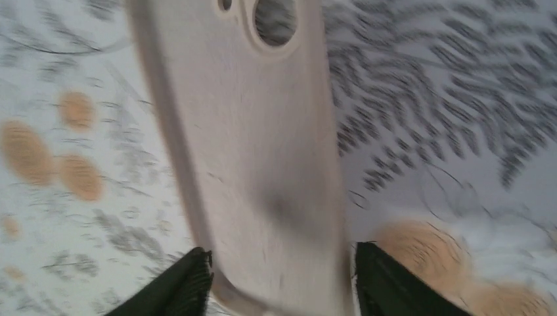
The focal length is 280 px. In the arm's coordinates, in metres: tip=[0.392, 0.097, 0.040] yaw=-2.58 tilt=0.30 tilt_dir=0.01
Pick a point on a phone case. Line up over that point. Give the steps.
Phone case: pixel (240, 90)
Spot straight below the gripper: (303, 220)
Gap right in the picture ≈ -0.025 m
Gap up in the picture ≈ 0.055 m
Picture right, in the arm's axes = (cos(yaw), sin(yaw)) = (cos(-2.58), sin(-2.58)) = (-0.846, -0.533)
Picture up, in the arm's axes = (-sin(yaw), cos(yaw)) = (0.533, -0.846)
Move = gap right × picture right + gap up × picture up = -0.025 × (-0.846, -0.533) + 0.055 × (0.533, -0.846) = (0.050, -0.033) m
New position = tip + move = (0.392, 0.097) + (0.050, -0.033) = (0.442, 0.064) m
Length of the move = √(0.050² + (-0.033)²) = 0.060 m
Lined up before the move (within 0.02 m)? 0.060 ≥ 0.02, so no
